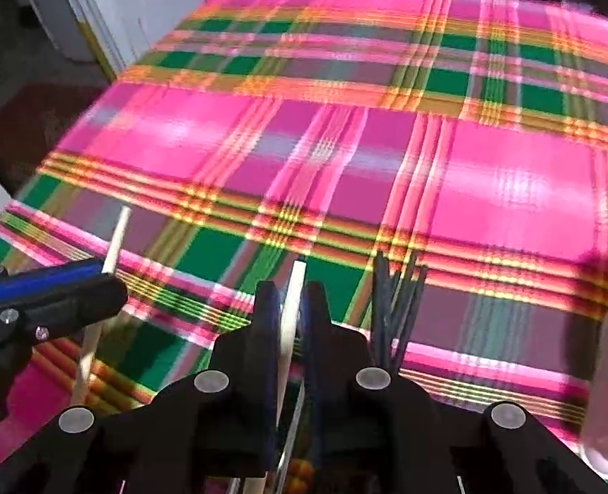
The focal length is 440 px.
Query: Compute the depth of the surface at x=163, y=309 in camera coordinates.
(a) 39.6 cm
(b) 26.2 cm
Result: b
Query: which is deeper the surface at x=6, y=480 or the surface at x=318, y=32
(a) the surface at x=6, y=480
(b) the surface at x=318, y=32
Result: b
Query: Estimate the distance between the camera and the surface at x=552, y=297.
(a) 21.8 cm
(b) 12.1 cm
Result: a
